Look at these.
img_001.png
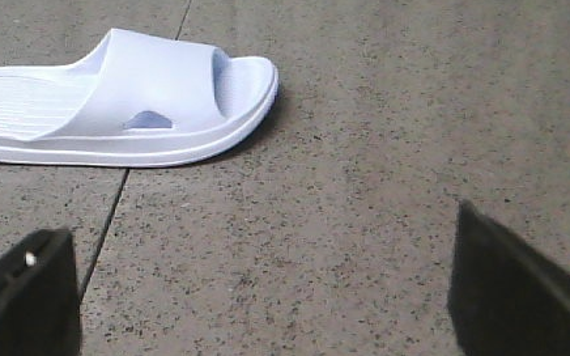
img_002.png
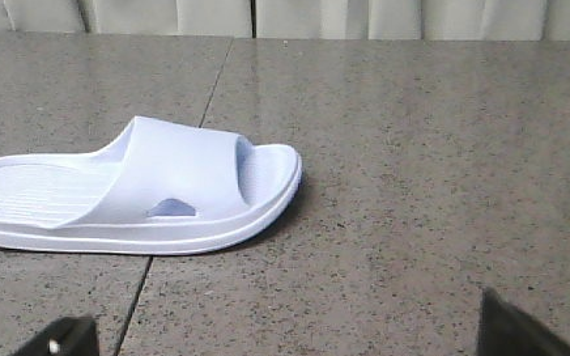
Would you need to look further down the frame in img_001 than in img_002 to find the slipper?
no
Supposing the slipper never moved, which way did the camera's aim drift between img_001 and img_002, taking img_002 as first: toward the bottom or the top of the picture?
the bottom
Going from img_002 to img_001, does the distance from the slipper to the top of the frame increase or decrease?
decrease
